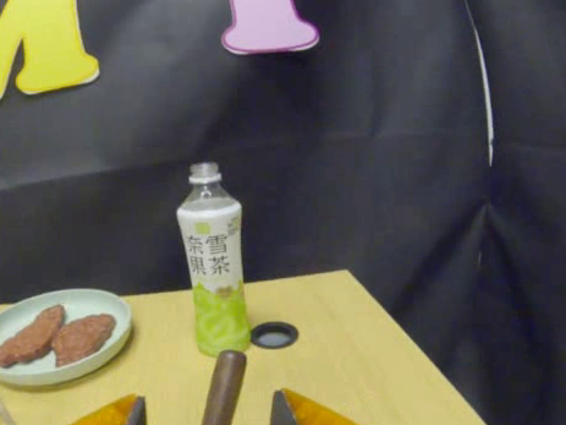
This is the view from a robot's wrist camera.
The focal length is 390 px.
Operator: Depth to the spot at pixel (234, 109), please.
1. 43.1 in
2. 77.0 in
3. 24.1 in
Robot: 3
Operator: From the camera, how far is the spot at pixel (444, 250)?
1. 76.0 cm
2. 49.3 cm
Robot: 1
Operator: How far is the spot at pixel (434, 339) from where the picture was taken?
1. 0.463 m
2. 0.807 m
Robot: 2
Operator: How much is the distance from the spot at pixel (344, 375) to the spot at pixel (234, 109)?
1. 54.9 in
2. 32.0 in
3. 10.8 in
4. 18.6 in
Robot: 4
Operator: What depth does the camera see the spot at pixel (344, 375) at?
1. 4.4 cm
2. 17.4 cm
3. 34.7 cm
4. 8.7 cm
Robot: 3
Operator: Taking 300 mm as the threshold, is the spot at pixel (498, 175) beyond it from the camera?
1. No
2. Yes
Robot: 2
